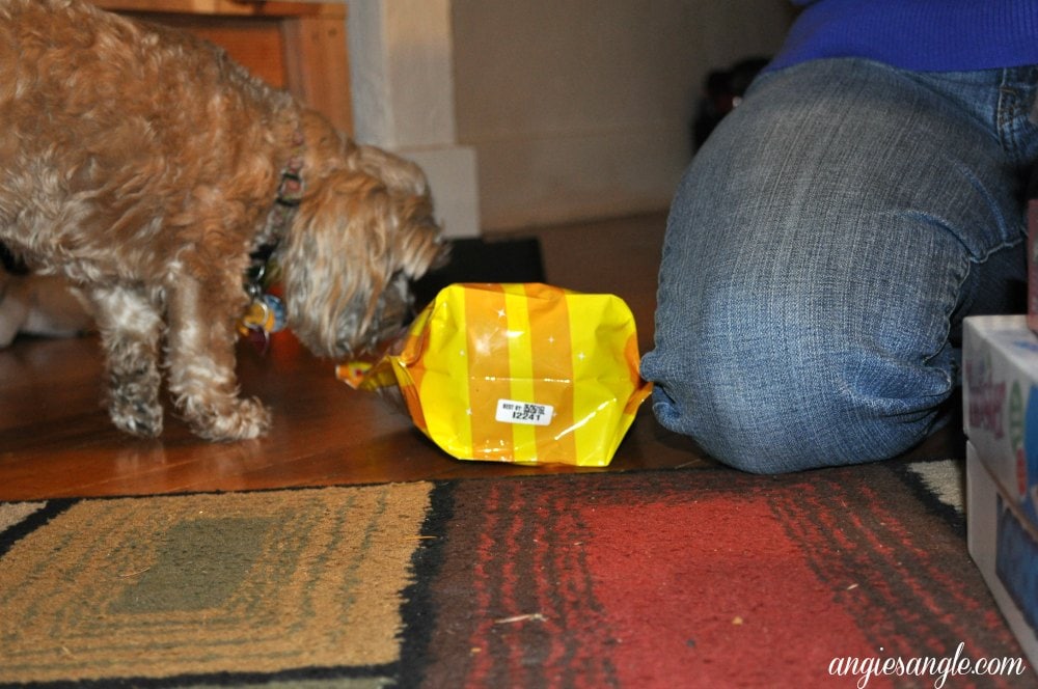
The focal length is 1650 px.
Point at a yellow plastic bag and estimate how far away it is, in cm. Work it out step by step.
Position in the image: (520, 374)
Edge pixels: (339, 367), (648, 383)
Size in the image = √((648 - 339)² + (383 - 367)²) = 309 px
Physical size ≈ 23.0 cm
Distance = focal length × physical size / size in the image = 1650 × 23.0 / 309 = 122.8 cm
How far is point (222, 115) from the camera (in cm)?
135.1
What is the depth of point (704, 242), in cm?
124.1
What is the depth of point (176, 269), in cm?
137.1
